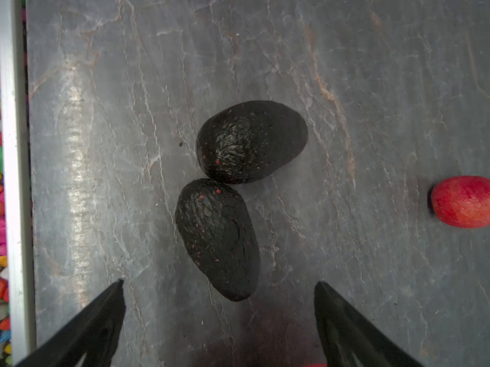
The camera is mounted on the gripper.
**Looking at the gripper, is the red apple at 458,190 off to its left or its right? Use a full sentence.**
The lateral correction needed for the red apple at 458,190 is to the right.

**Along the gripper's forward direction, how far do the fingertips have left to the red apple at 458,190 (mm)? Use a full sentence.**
Along the gripper's pointing direction, the red apple at 458,190 lies ahead of the fingertips by 133 millimetres.

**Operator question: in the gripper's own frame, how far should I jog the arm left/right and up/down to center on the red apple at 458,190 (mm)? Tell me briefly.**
Move 270 millimetres to the right and 27 millimetres down.

